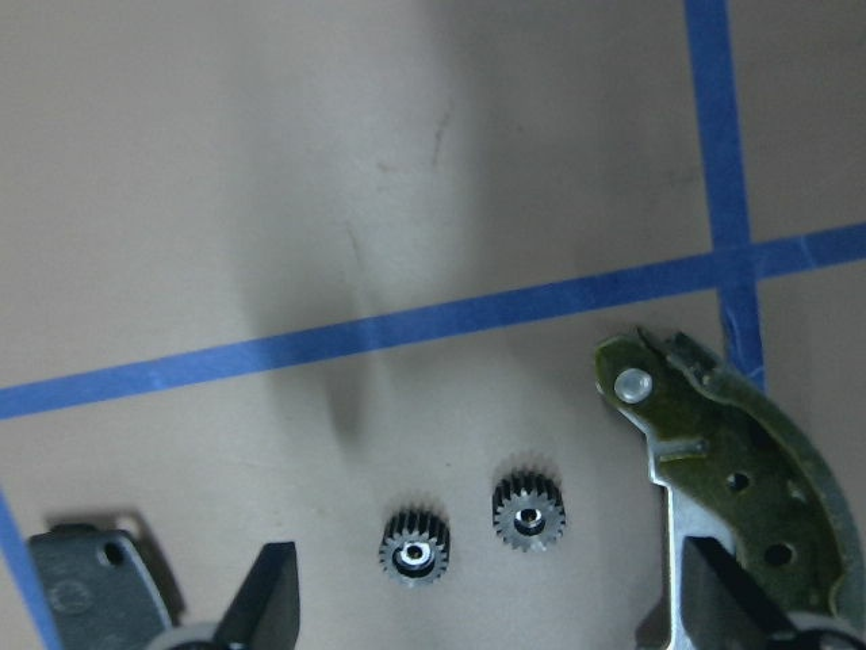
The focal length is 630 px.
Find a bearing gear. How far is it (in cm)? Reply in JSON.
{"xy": [528, 500], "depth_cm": 18.7}
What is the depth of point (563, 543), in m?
0.20
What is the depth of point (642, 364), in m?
0.16
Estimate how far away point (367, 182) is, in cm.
17.1
